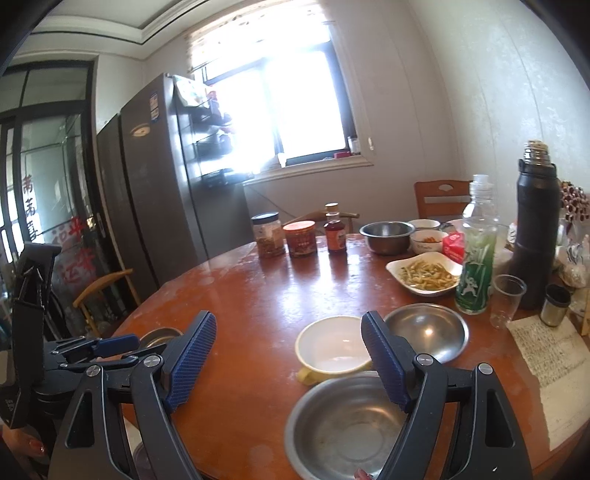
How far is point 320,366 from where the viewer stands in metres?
0.30

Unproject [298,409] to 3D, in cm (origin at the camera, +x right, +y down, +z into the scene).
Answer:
(0.7, 16.1, 19.4)

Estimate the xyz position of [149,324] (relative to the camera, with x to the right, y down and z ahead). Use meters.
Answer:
(-0.350, 0.177, 0.464)

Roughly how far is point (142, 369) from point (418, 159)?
5.194ft

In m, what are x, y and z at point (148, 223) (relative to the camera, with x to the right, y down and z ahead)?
(-0.859, -0.173, 1.167)

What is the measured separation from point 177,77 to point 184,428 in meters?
1.46

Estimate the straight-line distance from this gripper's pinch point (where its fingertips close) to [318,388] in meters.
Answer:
0.14

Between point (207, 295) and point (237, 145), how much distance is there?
1036 mm

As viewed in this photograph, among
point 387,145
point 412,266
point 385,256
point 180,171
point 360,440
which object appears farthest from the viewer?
point 387,145

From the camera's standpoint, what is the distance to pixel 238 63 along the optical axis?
4.496ft

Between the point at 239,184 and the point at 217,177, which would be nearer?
the point at 217,177

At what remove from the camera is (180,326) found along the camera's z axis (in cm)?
44.7

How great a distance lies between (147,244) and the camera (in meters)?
1.24

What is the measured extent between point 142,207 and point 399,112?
170.1 cm

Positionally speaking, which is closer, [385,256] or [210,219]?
[385,256]

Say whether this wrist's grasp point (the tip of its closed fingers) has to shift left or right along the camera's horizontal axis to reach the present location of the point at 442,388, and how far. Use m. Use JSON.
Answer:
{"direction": "right", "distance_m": 0.051}

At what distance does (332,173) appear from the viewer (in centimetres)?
141.9

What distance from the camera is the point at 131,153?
1.03 metres

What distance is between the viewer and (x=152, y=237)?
3.923 feet

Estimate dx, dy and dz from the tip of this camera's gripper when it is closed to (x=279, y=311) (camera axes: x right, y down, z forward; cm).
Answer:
(-2.5, 8.4, 32.7)

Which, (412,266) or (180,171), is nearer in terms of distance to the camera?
(412,266)

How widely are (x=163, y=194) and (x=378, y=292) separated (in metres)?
1.12

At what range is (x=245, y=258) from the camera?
0.81 meters

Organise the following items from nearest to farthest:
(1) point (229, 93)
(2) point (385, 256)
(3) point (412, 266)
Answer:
(3) point (412, 266) < (2) point (385, 256) < (1) point (229, 93)

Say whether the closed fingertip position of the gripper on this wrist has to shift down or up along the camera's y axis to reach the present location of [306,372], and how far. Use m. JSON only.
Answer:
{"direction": "down", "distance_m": 0.108}

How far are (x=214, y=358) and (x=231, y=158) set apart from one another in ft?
4.52

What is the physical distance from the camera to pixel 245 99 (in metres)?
1.48
